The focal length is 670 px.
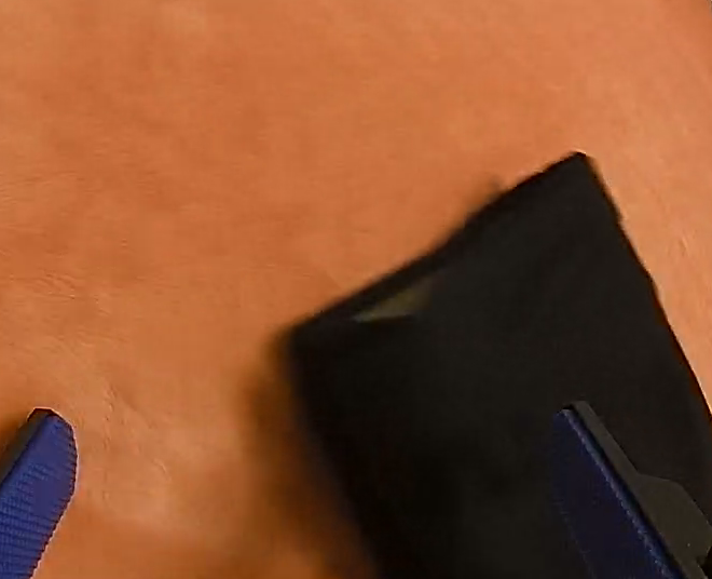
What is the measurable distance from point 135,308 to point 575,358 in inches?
5.55

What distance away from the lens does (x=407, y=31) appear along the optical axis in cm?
24.9

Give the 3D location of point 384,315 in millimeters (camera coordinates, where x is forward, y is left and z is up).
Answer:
(162, -7, -6)

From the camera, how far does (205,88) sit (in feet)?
0.542

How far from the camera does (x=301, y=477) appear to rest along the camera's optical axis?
0.480 ft

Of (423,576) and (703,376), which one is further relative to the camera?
(703,376)

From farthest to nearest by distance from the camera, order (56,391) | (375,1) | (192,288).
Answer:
1. (375,1)
2. (192,288)
3. (56,391)

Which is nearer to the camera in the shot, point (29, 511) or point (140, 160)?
point (29, 511)

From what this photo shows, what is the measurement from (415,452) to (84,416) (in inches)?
3.01

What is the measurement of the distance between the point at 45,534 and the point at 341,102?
153 millimetres

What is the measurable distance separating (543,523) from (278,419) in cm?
7.8

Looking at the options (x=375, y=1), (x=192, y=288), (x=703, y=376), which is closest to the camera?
(x=192, y=288)

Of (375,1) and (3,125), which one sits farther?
(375,1)

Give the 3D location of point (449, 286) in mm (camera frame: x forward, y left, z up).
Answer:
(182, -26, 1)

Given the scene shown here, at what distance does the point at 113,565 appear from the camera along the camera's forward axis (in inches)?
4.34

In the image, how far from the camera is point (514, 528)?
0.530ft

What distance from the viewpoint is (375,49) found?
0.229 metres

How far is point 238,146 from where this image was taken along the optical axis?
16.7cm

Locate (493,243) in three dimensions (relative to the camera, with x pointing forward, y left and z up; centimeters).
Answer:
(20.4, -4.3, 1.4)

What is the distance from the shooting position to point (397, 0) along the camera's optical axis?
0.254m

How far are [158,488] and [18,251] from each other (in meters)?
0.053

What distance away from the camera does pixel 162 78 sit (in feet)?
0.513

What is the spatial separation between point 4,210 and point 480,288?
0.418ft
